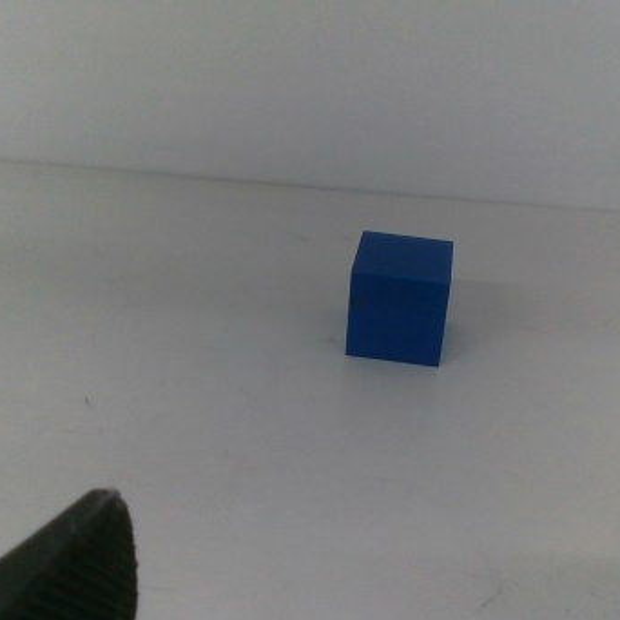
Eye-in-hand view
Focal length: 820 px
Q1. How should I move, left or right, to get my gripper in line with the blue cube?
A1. right

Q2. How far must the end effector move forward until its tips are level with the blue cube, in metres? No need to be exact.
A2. 0.31

